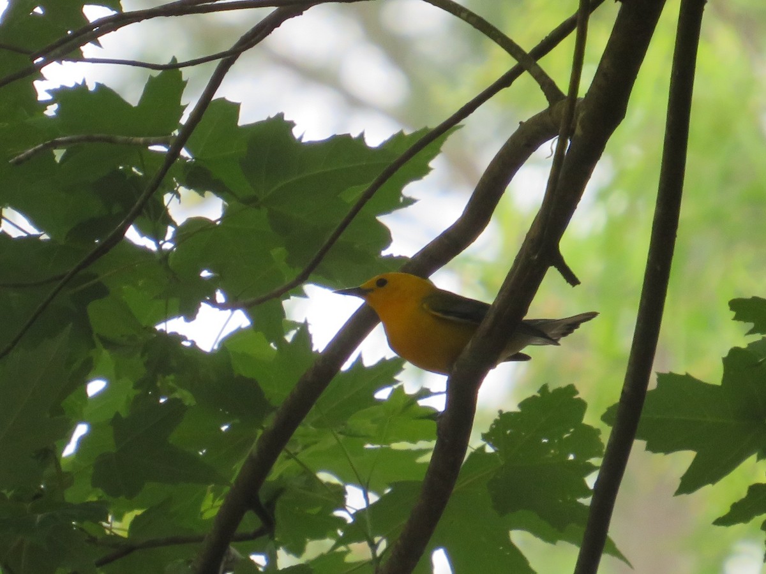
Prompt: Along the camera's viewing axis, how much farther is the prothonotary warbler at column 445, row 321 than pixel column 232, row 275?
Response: The prothonotary warbler at column 445, row 321 is farther by 0.11 meters.

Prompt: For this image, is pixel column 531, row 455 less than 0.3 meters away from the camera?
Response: no

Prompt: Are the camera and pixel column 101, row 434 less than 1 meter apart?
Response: yes

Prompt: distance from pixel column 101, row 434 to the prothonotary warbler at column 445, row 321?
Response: I'd say 0.22 meters.

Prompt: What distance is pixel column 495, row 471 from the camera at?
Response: 0.60 meters.

